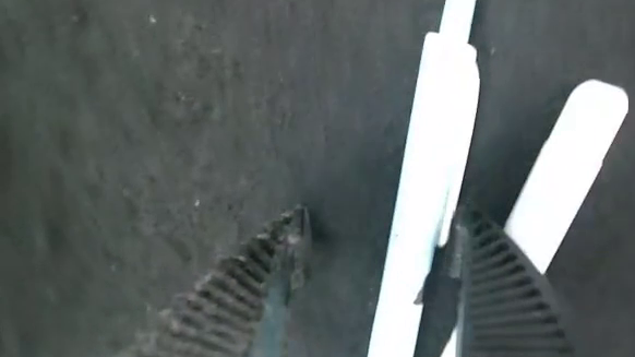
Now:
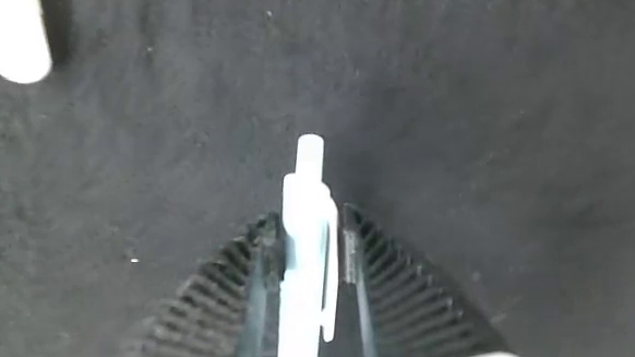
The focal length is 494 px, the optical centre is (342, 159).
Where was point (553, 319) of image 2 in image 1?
out of view
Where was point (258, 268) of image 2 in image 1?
on the gripper
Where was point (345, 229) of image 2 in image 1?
moved
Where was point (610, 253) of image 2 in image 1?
out of view
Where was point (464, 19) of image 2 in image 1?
out of view
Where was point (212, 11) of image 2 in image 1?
out of view
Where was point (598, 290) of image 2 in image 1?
out of view
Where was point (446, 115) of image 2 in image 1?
out of view
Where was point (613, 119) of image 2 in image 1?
out of view
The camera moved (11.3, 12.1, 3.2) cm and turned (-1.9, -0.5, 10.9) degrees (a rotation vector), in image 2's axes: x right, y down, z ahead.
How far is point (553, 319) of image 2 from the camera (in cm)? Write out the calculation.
Same point in image 1: out of view, so can't triangulate
Depth by eye ≈ 17.3 cm
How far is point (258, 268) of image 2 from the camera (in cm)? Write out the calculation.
Same point in image 1: it moves with the camera, so can't triangulate
Depth by eye ≈ 10.4 cm
